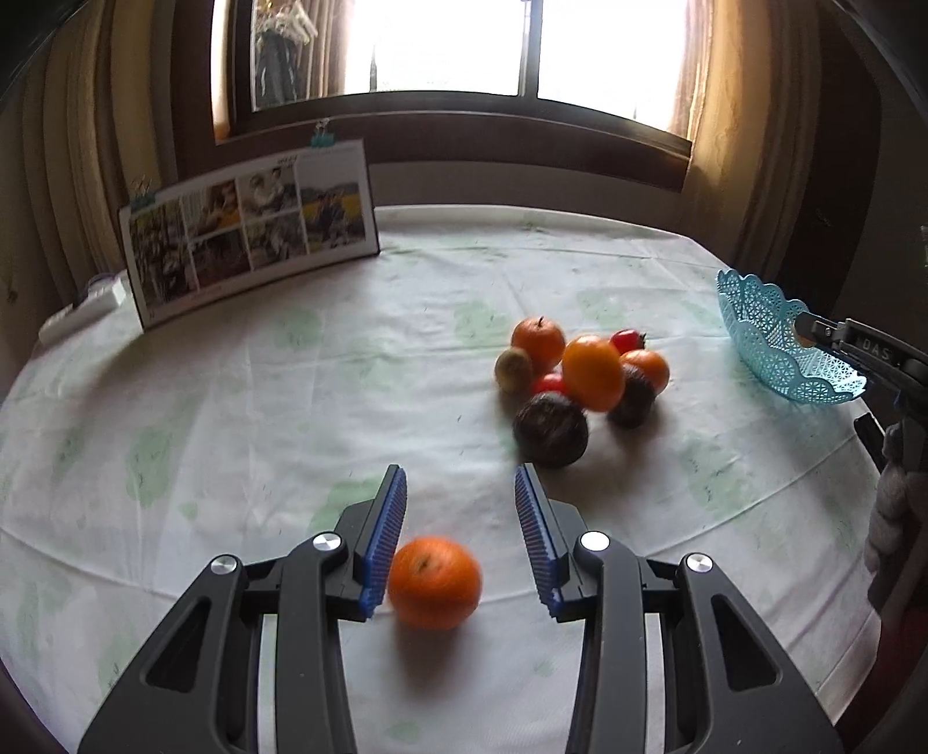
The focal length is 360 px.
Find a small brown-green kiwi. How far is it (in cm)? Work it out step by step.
Location: (514, 373)
Endpoints: (513, 347), (513, 393)
Apparent span = 393 − 347 = 46 px
True span ≈ 2.9 cm
Depth = focal length × true span / apparent span = 360 × 2.9 / 46 = 22.7 cm
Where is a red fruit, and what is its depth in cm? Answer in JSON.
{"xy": [626, 341], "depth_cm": 25.0}
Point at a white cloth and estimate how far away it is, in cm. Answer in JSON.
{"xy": [230, 428], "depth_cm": 19.7}
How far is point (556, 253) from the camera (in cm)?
41.2
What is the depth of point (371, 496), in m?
0.173
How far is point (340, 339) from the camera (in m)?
0.269
